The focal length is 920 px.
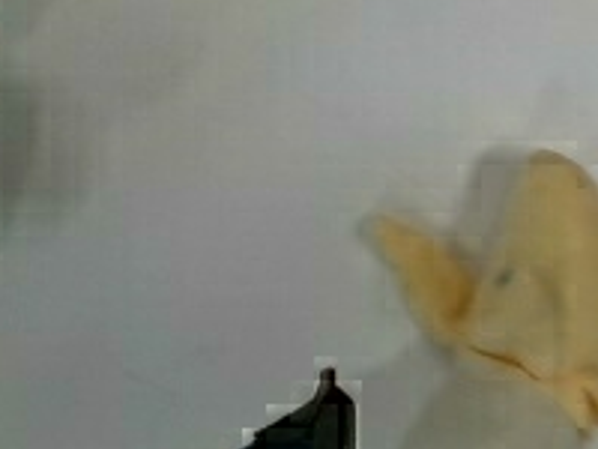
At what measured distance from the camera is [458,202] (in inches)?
11.35

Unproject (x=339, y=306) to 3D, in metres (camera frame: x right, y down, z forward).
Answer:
(0.013, 0.026, 0.290)

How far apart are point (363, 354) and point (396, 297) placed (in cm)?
2.1

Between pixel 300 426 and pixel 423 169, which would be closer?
pixel 300 426

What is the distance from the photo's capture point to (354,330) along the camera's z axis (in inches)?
11.37

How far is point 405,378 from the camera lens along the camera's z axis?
284 millimetres

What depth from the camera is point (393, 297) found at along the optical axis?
28.8cm

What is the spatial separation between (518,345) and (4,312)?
0.165 meters

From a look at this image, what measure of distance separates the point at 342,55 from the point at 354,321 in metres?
0.086

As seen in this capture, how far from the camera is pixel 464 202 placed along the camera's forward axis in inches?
11.34

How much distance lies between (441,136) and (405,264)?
1.75 inches

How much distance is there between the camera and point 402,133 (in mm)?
294

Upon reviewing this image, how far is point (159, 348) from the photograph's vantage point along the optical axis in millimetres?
298

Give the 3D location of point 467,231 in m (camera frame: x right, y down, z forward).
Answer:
(0.053, 0.002, 0.286)

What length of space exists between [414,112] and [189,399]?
4.57 inches

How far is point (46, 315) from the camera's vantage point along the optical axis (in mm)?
305

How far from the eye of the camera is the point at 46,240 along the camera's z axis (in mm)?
308

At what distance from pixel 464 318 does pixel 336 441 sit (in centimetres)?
14.4

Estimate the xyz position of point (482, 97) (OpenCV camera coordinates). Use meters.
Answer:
(0.059, -0.041, 0.291)

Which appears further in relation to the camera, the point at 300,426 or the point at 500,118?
the point at 500,118
